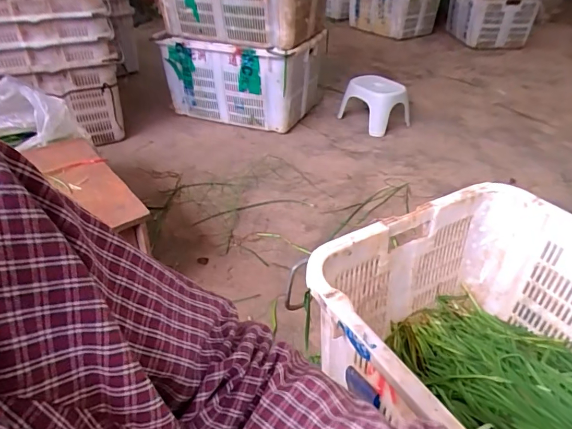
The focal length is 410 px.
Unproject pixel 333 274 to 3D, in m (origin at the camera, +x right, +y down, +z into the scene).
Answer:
(0.075, 0.095, 0.655)

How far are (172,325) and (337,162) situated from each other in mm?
1319

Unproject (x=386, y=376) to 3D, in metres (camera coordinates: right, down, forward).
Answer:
(0.113, 0.182, 0.460)

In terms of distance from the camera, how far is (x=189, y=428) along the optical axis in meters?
0.28

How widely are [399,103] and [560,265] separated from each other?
1.13 meters

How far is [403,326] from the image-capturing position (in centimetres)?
81.8

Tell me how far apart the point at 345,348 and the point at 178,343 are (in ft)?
1.21

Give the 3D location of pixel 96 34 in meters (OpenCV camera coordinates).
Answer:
(-0.622, -0.591, 1.349)

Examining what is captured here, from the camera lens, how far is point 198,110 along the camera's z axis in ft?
5.69

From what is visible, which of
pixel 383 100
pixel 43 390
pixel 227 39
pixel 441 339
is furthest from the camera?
pixel 383 100

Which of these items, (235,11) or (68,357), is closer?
(68,357)

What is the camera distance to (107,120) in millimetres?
1515

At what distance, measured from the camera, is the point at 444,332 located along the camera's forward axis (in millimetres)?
790

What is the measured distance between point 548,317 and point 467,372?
20.4 cm

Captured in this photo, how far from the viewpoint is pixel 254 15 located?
4.377 feet

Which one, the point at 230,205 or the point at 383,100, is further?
the point at 383,100

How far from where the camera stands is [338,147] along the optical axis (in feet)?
5.33

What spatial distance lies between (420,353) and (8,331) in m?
0.72

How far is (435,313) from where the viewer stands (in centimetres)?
84.1

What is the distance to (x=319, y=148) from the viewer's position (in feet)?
5.30

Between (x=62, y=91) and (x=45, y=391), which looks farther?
(x=62, y=91)

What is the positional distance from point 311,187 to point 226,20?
636mm

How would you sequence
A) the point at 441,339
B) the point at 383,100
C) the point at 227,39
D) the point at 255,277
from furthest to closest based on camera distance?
the point at 383,100
the point at 227,39
the point at 255,277
the point at 441,339
